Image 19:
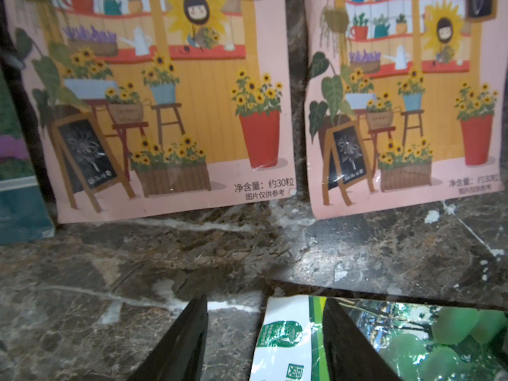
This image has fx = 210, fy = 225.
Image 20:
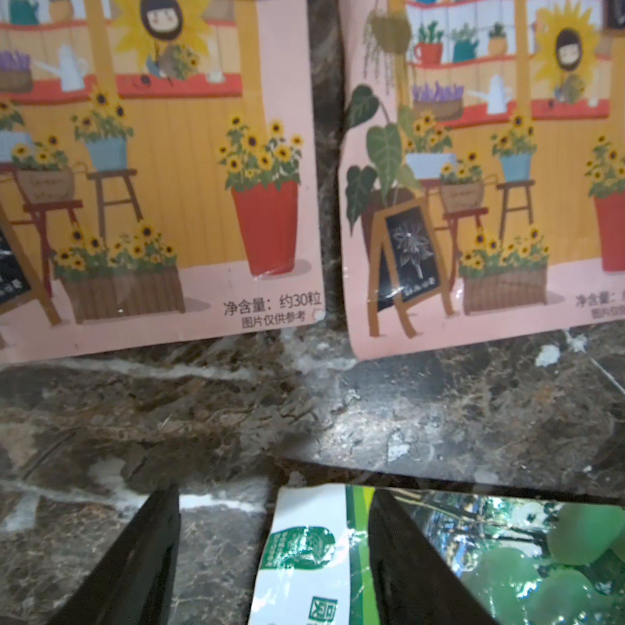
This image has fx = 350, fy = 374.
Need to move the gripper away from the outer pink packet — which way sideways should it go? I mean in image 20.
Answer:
left
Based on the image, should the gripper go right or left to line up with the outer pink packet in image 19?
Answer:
right
